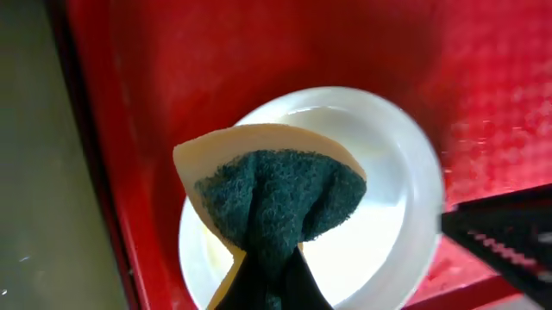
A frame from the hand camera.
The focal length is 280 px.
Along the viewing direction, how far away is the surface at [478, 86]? 22.2 centimetres
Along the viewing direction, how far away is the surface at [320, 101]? 18.1 centimetres
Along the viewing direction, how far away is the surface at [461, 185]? 23.5 centimetres
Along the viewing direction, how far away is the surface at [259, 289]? 6.3 centimetres
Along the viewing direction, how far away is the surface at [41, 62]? 14.5 centimetres
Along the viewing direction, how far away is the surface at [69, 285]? 16.7 centimetres
